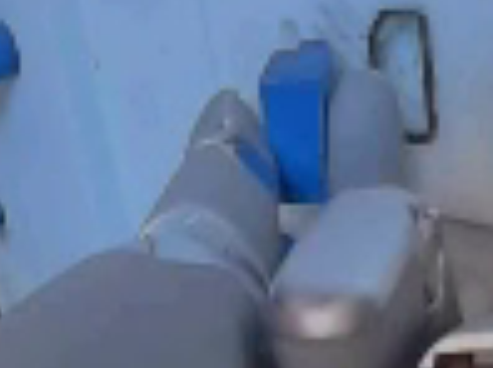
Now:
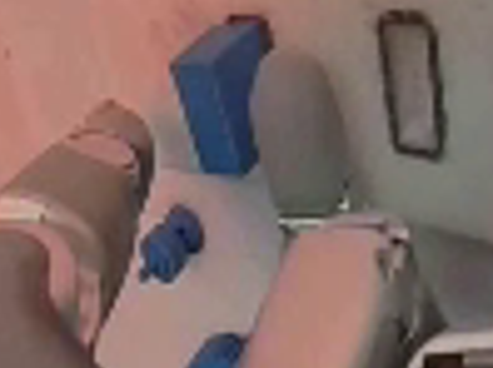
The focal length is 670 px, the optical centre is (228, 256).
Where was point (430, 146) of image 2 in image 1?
out of view
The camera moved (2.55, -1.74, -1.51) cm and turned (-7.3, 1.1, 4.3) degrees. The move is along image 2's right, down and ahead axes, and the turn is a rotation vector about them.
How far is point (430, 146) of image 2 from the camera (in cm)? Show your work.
Same point in image 1: out of view, so can't triangulate
Depth ≈ 12.7 cm
